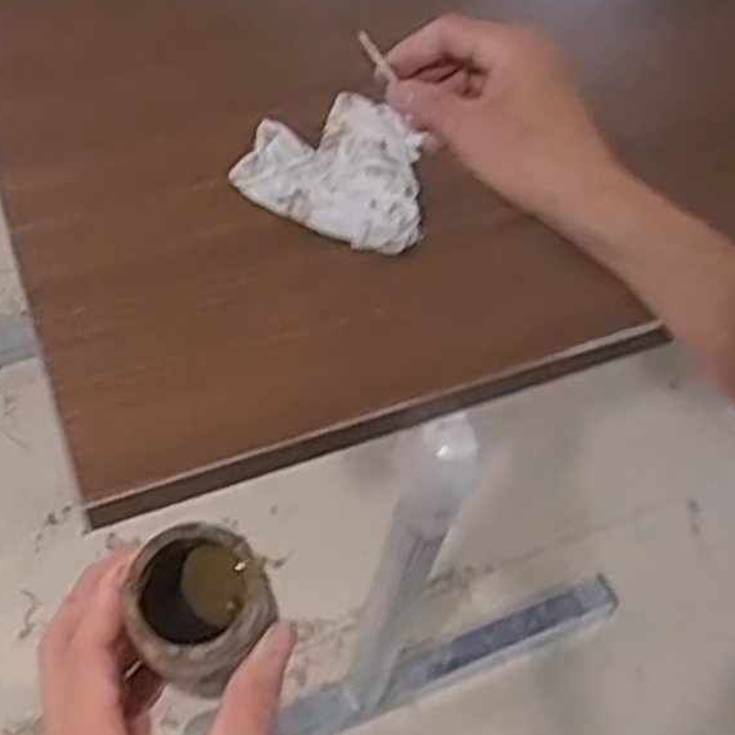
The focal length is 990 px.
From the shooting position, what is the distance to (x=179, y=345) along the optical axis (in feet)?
2.555

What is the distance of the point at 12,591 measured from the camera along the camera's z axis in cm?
150.5

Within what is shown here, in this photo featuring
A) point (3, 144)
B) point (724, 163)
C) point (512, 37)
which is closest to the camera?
point (512, 37)

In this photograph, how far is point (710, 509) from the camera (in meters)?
1.744

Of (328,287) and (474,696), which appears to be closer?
(328,287)

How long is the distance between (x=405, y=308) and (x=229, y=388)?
0.168 meters

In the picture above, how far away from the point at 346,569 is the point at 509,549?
10.78 inches

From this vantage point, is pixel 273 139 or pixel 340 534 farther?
pixel 340 534

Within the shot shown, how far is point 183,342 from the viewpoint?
78.0 centimetres

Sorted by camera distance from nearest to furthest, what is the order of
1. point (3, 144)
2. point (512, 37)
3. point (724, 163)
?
point (512, 37), point (3, 144), point (724, 163)

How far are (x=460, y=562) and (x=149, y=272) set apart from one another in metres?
1.002

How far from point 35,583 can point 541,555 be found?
796mm

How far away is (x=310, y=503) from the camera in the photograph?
1626mm

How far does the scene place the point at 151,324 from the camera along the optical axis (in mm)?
770

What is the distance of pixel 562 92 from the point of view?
0.480 meters

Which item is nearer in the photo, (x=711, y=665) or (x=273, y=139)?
(x=273, y=139)

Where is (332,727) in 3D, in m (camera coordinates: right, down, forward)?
(-0.053, 0.500, 1.460)

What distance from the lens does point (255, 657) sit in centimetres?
38.9

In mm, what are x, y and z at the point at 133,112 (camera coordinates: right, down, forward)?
(-209, -227, 857)

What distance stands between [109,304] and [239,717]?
0.446 metres

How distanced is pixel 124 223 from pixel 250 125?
14.8 cm

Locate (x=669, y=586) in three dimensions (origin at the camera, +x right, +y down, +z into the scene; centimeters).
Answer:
(46.7, 33.5, 165.2)

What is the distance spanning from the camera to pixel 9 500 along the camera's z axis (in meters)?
1.586
